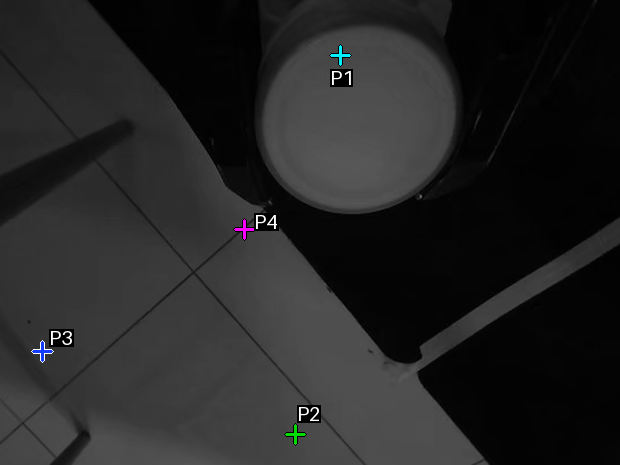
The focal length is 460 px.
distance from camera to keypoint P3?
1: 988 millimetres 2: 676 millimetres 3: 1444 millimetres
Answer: 1
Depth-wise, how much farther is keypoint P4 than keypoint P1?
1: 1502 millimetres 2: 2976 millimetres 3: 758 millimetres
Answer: 3
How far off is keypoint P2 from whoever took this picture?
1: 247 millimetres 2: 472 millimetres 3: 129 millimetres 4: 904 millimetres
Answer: 4
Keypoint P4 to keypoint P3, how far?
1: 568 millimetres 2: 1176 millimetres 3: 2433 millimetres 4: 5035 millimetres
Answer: 1
